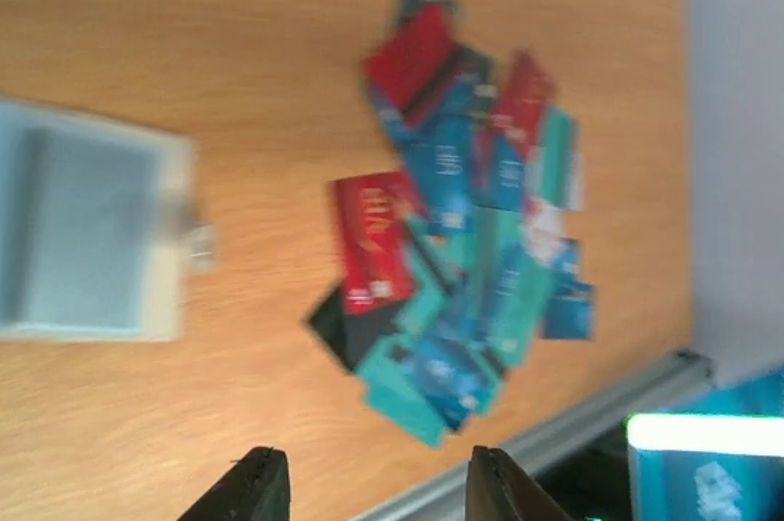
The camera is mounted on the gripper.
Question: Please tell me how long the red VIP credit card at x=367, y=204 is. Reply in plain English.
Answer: Physically, the red VIP credit card at x=367, y=204 is about 3.4 inches in length.

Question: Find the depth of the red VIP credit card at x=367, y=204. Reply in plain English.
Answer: In this image, the depth of the red VIP credit card at x=367, y=204 is roughly 14.7 inches.

